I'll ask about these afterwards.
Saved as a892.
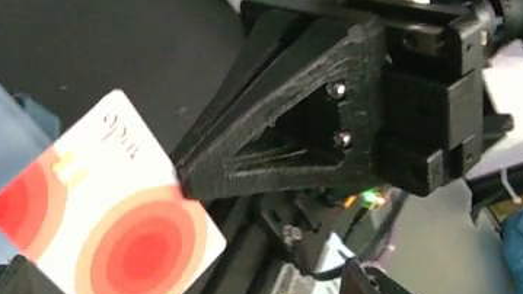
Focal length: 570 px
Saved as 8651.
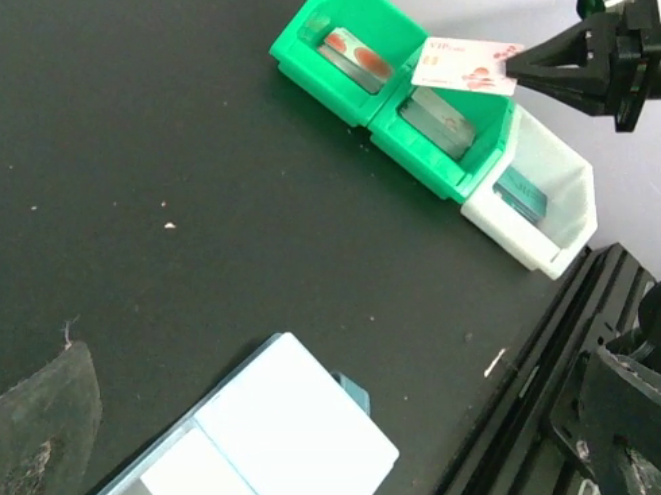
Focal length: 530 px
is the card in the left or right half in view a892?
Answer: Left
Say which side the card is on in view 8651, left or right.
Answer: Right
